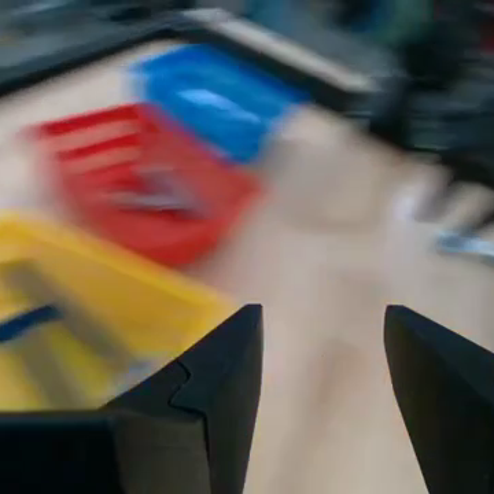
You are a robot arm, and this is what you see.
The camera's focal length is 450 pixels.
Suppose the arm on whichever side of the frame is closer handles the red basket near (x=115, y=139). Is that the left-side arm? yes
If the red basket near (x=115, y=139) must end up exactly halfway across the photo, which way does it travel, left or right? right
